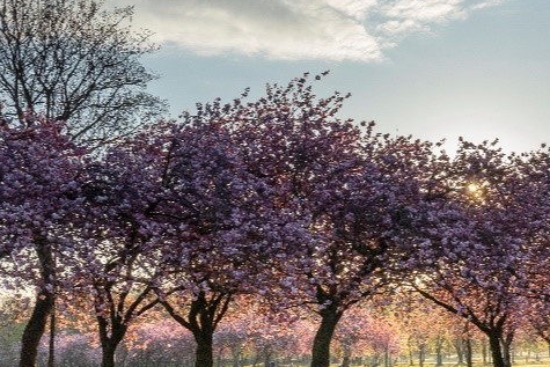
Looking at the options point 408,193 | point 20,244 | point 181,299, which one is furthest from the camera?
point 181,299

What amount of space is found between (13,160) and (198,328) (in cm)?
1507

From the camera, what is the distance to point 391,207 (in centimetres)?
2850

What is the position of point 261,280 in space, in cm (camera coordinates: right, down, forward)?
(-47, 345, 2663)

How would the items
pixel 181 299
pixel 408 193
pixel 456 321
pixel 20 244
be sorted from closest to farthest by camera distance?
pixel 20 244 → pixel 408 193 → pixel 181 299 → pixel 456 321

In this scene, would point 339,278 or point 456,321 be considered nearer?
point 339,278

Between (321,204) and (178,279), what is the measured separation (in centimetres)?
602

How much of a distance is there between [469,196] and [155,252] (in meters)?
13.4

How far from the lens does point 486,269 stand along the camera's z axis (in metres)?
28.2

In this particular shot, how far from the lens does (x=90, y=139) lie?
36.8 m

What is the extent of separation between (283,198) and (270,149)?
1.99 meters

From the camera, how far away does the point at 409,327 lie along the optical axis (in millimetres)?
62963

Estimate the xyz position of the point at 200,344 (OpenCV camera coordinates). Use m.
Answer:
(-3.62, 7.96, 37.32)

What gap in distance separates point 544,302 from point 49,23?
1079 inches

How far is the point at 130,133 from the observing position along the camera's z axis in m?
37.5

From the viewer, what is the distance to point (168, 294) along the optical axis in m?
27.5

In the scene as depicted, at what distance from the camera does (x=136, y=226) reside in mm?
27169

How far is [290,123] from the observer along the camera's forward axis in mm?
30102

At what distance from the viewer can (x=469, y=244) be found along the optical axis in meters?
28.4

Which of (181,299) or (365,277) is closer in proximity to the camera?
(365,277)

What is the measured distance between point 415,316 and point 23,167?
29122mm

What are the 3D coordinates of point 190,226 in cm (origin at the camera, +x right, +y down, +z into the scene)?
(-299, 154, 2718)
